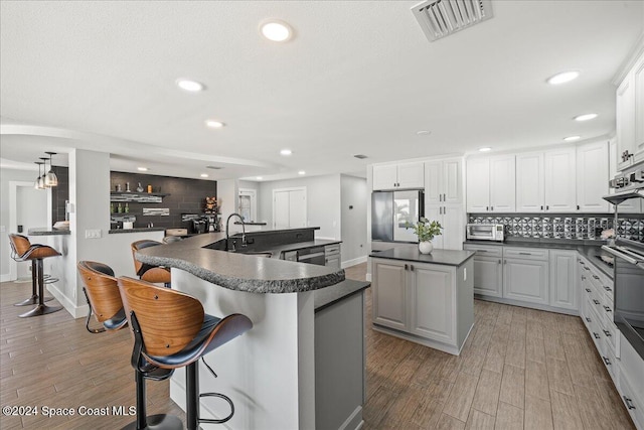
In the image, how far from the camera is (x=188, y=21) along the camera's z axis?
1412 mm

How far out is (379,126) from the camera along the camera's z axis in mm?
3158

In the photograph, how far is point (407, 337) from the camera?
3.05m

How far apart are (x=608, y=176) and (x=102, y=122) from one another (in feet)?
19.6

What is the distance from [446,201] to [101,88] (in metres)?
4.64

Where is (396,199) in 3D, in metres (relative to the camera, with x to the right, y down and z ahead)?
(1.38, -0.28, 5.27)

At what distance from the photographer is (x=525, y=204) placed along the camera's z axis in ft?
14.3

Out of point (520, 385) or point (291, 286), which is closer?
point (291, 286)

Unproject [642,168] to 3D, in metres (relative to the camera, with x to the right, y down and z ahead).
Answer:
(1.85, -0.27, 1.65)

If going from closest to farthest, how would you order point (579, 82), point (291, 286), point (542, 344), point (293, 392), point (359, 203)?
point (291, 286) < point (293, 392) < point (579, 82) < point (542, 344) < point (359, 203)

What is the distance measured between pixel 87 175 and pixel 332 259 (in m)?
3.59

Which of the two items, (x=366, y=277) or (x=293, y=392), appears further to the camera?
(x=366, y=277)

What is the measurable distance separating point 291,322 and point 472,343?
101 inches

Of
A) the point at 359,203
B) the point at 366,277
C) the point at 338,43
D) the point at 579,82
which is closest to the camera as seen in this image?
the point at 338,43

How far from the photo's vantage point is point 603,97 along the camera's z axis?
2.39 metres

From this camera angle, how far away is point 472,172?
478 cm

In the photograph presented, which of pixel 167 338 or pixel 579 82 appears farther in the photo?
pixel 579 82

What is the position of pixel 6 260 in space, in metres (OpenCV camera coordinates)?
(-6.14, 0.88, 5.57)

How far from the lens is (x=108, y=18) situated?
139 cm

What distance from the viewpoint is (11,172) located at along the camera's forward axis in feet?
18.3

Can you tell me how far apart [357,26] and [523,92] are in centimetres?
164

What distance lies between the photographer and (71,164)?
380 cm

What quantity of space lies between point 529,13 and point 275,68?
140cm
